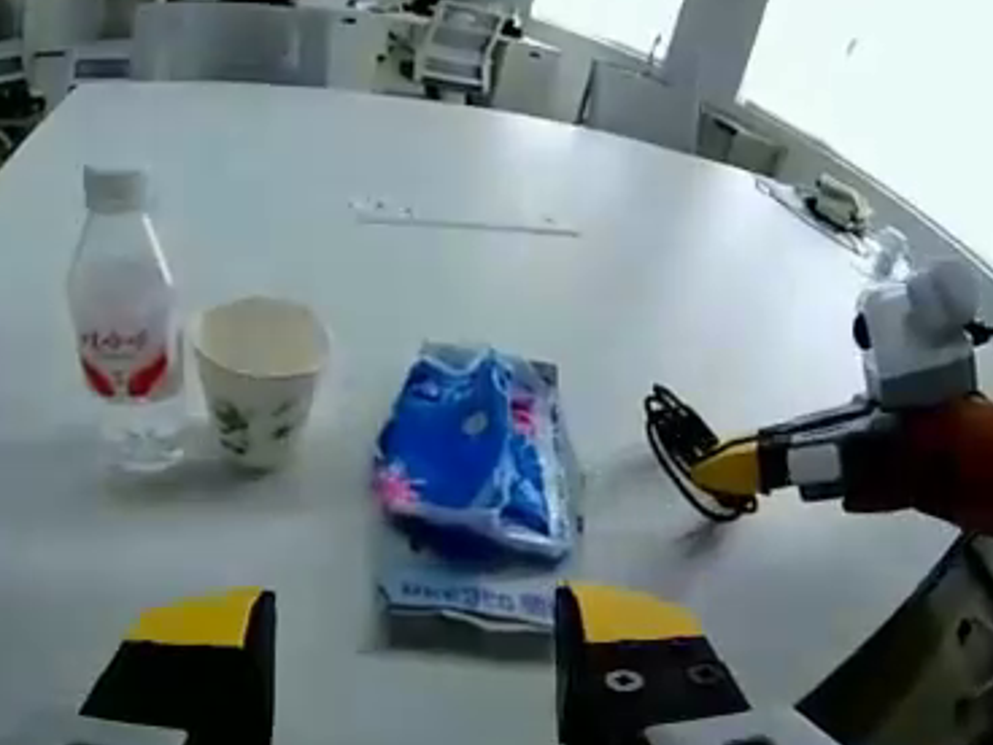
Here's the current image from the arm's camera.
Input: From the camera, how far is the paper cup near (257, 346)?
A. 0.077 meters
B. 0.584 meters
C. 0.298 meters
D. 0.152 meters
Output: C
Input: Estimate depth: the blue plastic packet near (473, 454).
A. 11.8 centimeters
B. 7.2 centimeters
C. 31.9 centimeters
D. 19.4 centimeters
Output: C
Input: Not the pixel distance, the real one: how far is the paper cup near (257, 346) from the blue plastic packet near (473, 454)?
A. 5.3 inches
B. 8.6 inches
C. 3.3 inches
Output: A
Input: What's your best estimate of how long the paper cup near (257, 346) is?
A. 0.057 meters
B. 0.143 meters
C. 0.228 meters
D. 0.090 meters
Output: D
